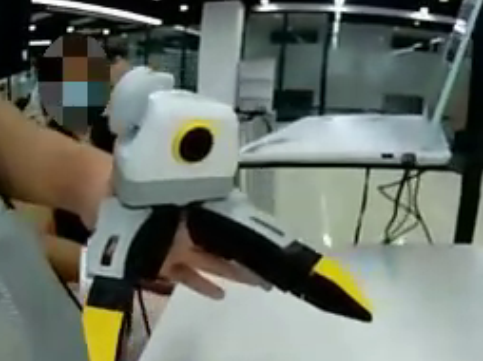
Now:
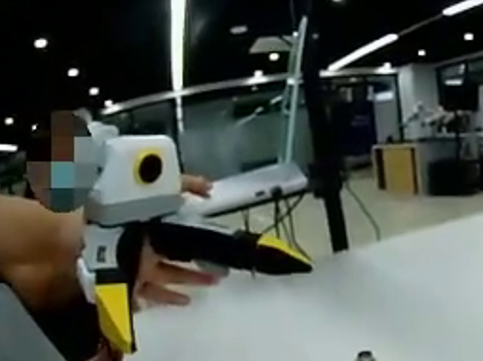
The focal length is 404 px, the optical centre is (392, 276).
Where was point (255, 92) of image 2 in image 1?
[417, 27]
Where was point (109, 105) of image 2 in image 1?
[265, 3]
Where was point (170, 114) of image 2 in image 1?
[325, 26]
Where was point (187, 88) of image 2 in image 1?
[348, 6]
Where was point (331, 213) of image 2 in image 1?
[466, 192]
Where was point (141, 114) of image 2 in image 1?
[296, 19]
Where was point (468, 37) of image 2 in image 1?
out of view
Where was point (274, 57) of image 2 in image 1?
out of view
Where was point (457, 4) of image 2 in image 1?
out of view
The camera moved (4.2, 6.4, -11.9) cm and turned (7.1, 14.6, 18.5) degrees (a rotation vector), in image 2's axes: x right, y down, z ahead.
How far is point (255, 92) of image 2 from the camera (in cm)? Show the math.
Same point in image 1: (417, 27)
Lens distortion: too large to triangulate
Depth by eye ≈ 525.0 cm
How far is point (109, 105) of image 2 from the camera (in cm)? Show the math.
Same point in image 1: (265, 3)
Lens distortion: too large to triangulate
Depth by eye ≈ 455.4 cm
